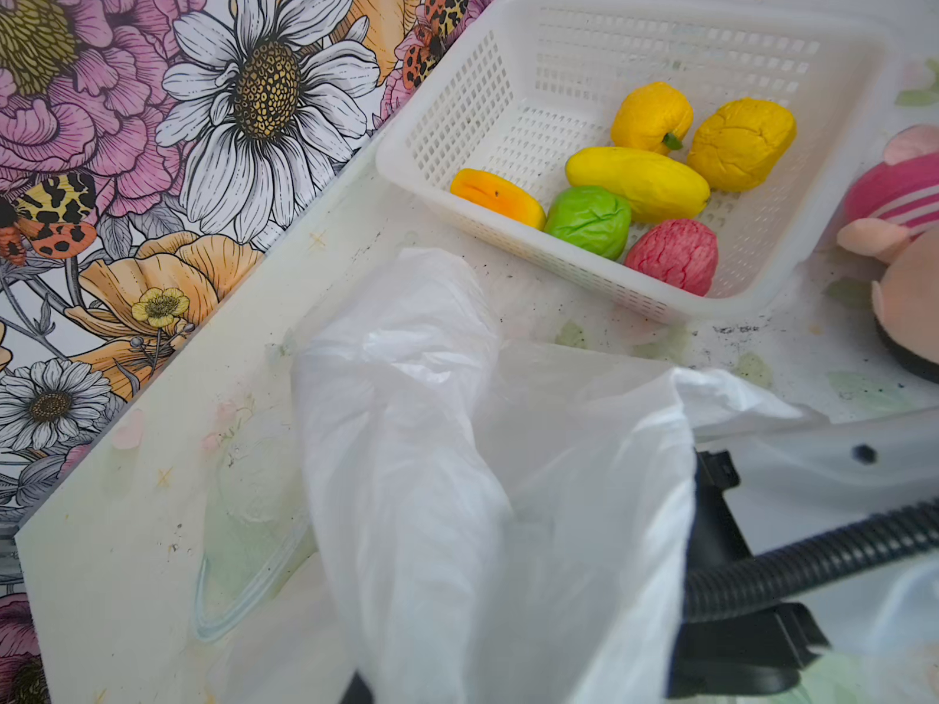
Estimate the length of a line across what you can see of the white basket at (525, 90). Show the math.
True span ≈ 36.2 cm
Opposite edges: (466, 31), (836, 205)
Apparent span = √((836 − 466)² + (205 − 31)²) = 409 px
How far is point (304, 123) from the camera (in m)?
0.528
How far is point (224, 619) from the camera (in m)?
0.386
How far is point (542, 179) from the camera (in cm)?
45.1
